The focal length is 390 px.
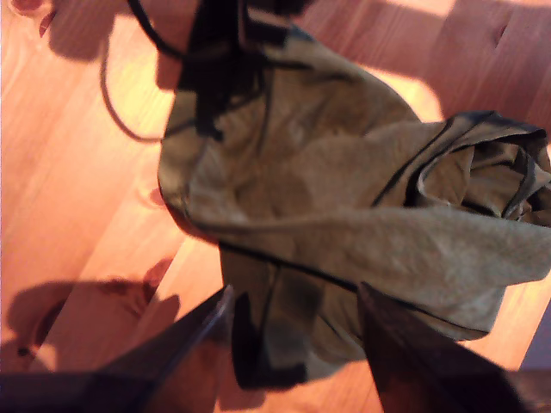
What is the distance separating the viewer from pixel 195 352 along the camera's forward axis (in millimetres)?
94

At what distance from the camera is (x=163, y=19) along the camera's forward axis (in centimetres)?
26.3

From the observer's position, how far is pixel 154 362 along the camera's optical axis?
8.3 cm

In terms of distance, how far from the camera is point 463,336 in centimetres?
29.3

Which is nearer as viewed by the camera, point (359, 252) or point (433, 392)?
point (433, 392)

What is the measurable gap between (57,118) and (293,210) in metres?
0.164

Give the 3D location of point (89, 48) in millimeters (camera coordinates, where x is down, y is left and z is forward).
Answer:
(-108, 128, 255)

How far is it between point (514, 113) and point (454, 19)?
0.284 feet

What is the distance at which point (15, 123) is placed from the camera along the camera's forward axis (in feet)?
0.811

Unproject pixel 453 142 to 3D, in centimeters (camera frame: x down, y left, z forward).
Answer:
(-5.2, -12.0, 27.9)

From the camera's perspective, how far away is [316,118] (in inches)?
10.97

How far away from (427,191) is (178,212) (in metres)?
0.179

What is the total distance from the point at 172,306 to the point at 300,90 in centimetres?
17.4

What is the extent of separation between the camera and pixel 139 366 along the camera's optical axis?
0.082 m

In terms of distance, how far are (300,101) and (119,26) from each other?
0.423 feet

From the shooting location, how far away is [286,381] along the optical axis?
273 mm

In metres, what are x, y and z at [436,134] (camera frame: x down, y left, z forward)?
(-0.058, -0.110, 0.283)

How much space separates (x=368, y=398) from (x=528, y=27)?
314 millimetres

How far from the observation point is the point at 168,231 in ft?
0.860

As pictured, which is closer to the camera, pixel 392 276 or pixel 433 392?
pixel 433 392
